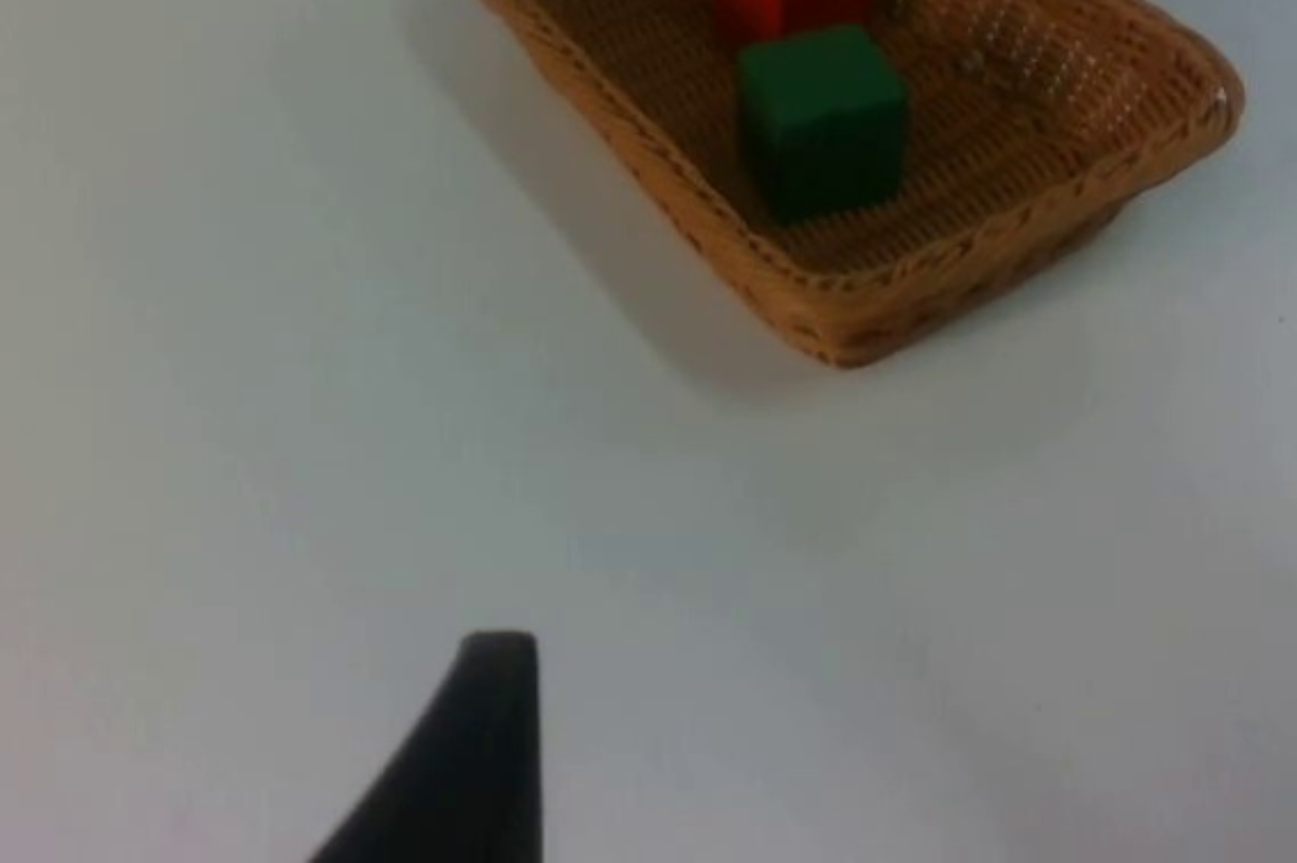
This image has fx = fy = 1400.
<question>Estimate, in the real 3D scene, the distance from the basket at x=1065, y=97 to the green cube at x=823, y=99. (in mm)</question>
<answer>They're about 110 millimetres apart.</answer>
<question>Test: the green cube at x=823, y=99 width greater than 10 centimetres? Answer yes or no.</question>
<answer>no</answer>
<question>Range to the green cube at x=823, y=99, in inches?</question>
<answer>19.8 inches, roughly.</answer>
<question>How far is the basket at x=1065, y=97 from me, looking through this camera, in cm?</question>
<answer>The basket at x=1065, y=97 sits about 54.5 centimetres away.</answer>
